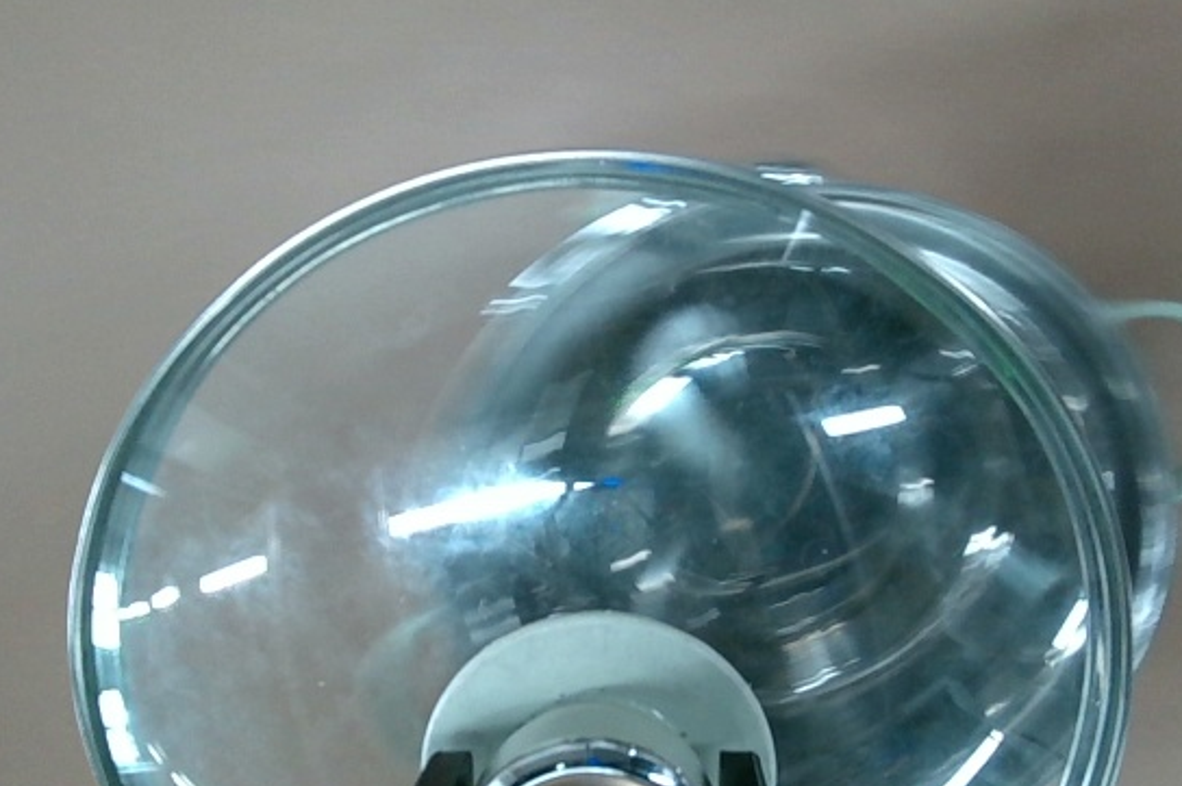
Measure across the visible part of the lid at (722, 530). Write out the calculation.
True span: about 23.8 cm
Opposite edges: (86, 524), (1118, 535)
Span in the image = sqrt((1118 - 86)^2 + (535 - 524)^2) = 1032 px
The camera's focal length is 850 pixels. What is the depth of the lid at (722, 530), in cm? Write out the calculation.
Depth = focal length * true span / span in the image = 850 * 23.8 / 1032 = 19.6 cm
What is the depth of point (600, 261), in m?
0.203
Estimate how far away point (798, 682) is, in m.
0.221
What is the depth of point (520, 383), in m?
0.214
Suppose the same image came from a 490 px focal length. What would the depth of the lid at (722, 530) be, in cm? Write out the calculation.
Depth = focal length * true span / span in the image = 490 * 23.8 / 1032 = 11.3 cm
